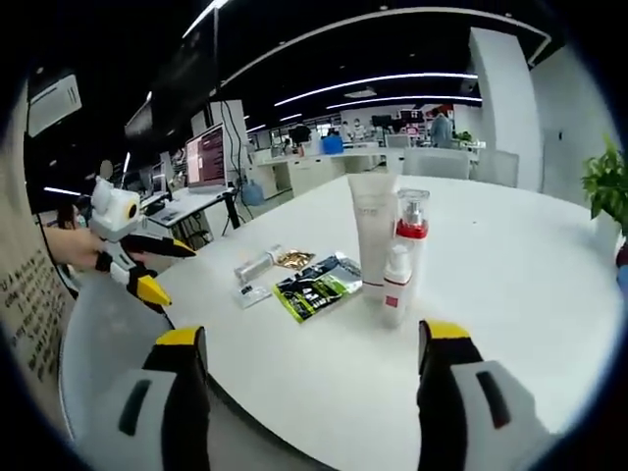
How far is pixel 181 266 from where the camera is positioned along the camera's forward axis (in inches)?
19.54

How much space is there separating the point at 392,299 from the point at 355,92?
19.429 ft

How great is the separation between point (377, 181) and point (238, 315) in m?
0.291

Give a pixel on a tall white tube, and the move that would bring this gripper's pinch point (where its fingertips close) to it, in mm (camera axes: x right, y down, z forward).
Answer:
(369,235), offset (61, -54, 125)

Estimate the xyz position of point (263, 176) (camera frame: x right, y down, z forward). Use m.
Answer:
(-0.936, -1.138, 3.789)

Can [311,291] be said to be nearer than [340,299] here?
No

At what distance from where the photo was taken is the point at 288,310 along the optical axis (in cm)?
30.6

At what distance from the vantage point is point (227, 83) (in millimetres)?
3195

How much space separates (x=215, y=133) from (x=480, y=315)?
84.3cm

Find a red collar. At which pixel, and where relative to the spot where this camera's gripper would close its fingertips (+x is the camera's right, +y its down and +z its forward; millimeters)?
[412, 231], offset (102, -60, 86)

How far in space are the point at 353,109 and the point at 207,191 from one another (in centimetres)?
553.9

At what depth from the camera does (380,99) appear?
14.754 ft

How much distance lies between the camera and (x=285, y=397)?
0.175m

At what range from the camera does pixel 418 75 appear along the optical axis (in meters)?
3.017

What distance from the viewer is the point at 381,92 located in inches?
172.43

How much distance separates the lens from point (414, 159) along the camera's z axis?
43.97 inches

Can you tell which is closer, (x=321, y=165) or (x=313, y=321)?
(x=313, y=321)

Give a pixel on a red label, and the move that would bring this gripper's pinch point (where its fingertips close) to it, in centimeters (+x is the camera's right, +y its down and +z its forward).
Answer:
[392,301], offset (8.2, 2.3, 9.3)

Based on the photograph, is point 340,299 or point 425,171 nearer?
point 340,299

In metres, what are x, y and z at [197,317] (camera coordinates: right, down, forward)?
(-0.207, 0.149, 0.311)
